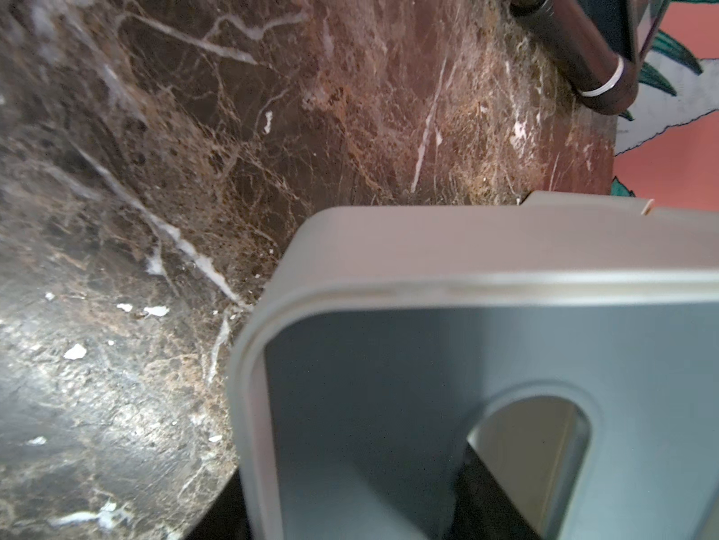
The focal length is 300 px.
[request] Could you figure out which of the surface at (461, 186) and the surface at (80, 396) is farther away? Return JSON.
[reply] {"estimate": "surface at (461, 186)"}
[request] From the camera, how far is the surface at (180, 308) (metres)? Return JSON.
[reply] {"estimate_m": 0.142}
[request] Find the distance between the surface at (8, 390) and the camera. Report lengths in metres. Return JSON.
[reply] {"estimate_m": 0.113}
[request] Give me the direct distance from the surface at (461, 186) to the surface at (80, 396). Report lengths in metres. Return JSON.
[reply] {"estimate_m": 0.259}
[request] camera to the surface at (231, 138) distance pls
Report lengths in metres. Return JSON.
[reply] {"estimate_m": 0.135}
[request] Checking: how far is the surface at (159, 126) from my camera right now (metres)? Return JSON.
[reply] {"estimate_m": 0.119}
[request] In this image, is the surface at (125, 322) over 0.2m away from the camera? Return JSON.
[reply] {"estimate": false}
